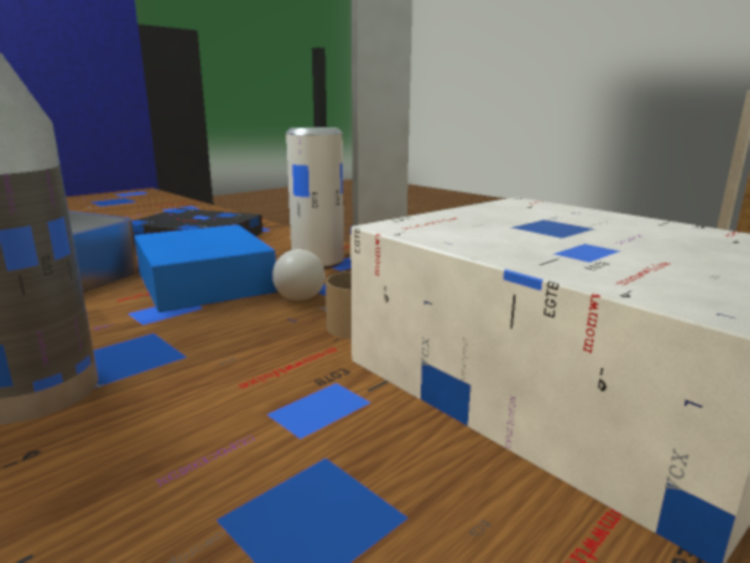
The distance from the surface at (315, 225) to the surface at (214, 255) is 111 mm.
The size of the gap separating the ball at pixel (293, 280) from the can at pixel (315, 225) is 59 mm.
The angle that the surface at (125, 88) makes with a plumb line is 0 deg.
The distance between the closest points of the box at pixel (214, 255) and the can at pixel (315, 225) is 41 mm.
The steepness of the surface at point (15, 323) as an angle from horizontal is 90 deg.
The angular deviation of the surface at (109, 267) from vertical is 0 deg.
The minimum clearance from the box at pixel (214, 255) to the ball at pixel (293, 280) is 6 mm.
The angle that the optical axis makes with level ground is 19 deg.
